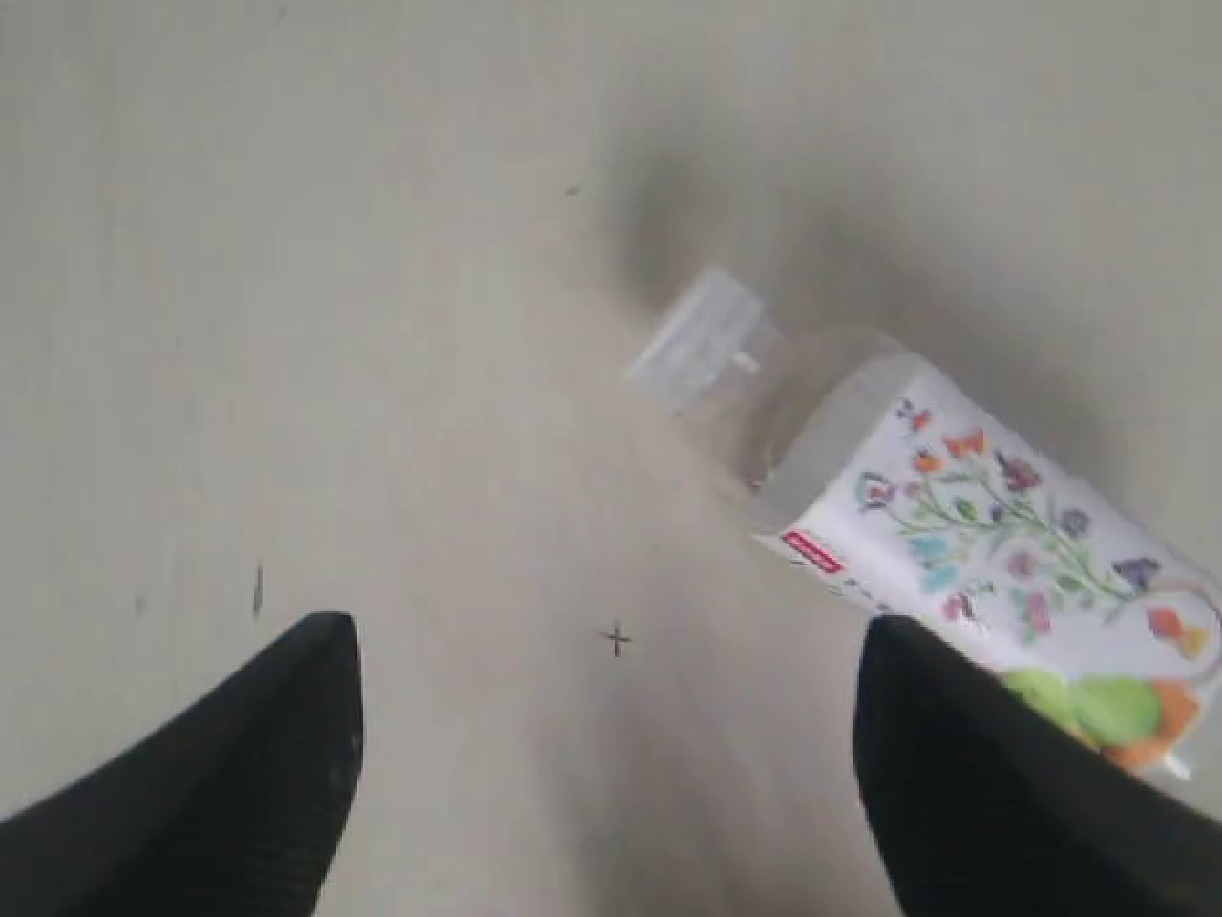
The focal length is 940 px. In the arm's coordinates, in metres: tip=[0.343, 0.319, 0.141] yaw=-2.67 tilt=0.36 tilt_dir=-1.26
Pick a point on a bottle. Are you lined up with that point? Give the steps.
Bottle: pixel (955, 509)
Going straight down, the gripper lands at: (569, 533)
Gap right in the image ≈ 0.092 m
Gap up in the image ≈ 0.014 m
Image right, in the arm's axes = (cos(yaw), sin(yaw)) = (cos(-2.67), sin(-2.67)) = (-0.891, -0.454)
Image up, in the arm's axes = (-sin(yaw), cos(yaw)) = (0.454, -0.891)
Move = gap right · image right + gap up · image up = 0.092 · (-0.891, -0.454) + 0.014 · (0.454, -0.891) = (-0.076, -0.054) m
Goal = tip + move = (0.343, 0.319) + (-0.076, -0.054) = (0.267, 0.265) m
Distance to move = √((-0.076)² + (-0.054)²) = 0.093 m
Lined up (within 0.02 m)? 0.093 ≥ 0.02, so no
